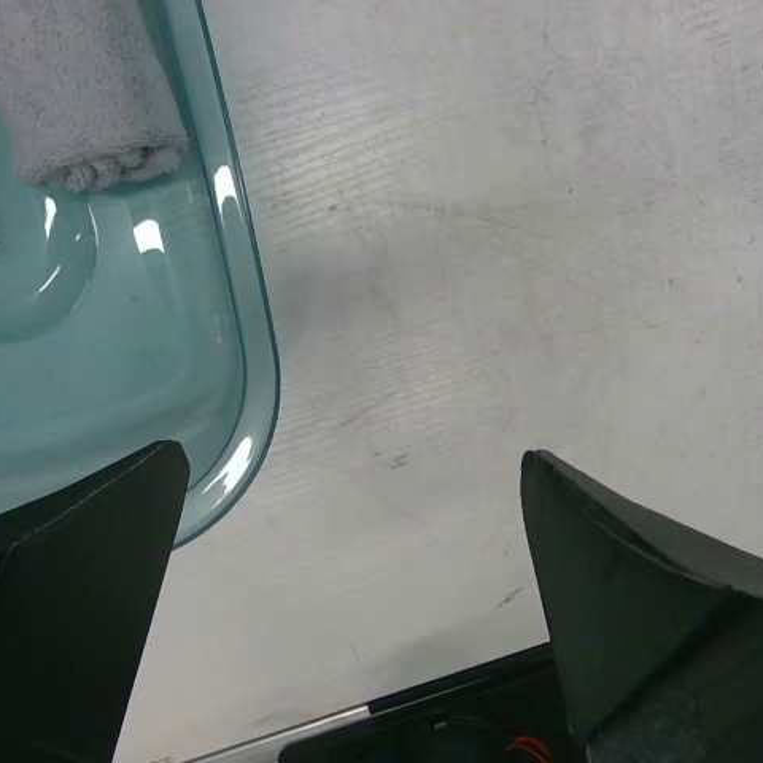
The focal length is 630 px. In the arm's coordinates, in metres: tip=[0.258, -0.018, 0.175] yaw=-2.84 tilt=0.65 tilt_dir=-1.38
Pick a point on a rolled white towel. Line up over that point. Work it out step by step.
Rolled white towel: at (80, 96)
Where the gripper would land: (338, 345)
Error right in the image ≈ -0.092 m
Error up in the image ≈ 0.101 m
Image right, in the arm's axes = (cos(yaw), sin(yaw)) = (cos(-2.84), sin(-2.84)) = (-0.955, -0.297)
Image up, in the arm's axes = (-sin(yaw), cos(yaw)) = (0.297, -0.955)
Move = error right × image right + error up × image up = -0.092 × (-0.955, -0.297) + 0.101 × (0.297, -0.955) = (0.118, -0.069) m
Target = tip + move = (0.258, -0.018) + (0.118, -0.069) = (0.376, -0.087) m
Length of the move = √(0.118² + (-0.069)²) = 0.137 m
Lined up already (within 0.02 m)? 0.137 ≥ 0.02, so no
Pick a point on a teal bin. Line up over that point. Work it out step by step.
Teal bin: at (256, 366)
Where the gripper would land: (338, 345)
Error right in the image ≈ -0.030 m
Error up in the image ≈ 0.006 m (measured parallel to the ground, though from here the point appears below the landing spot)
Image right, in the arm's axes = (cos(yaw), sin(yaw)) = (cos(-2.84), sin(-2.84)) = (-0.955, -0.297)
Image up, in the arm's axes = (-sin(yaw), cos(yaw)) = (0.297, -0.955)
Move = error right × image right + error up × image up = -0.030 × (-0.955, -0.297) + 0.006 × (0.297, -0.955) = (0.030, 0.003) m
Target = tip + move = (0.258, -0.018) + (0.030, 0.003) = (0.288, -0.015) m
Length of the move = √(0.030² + 0.003²) = 0.030 m
Lined up already (within 0.02 m)? 0.030 ≥ 0.02, so no
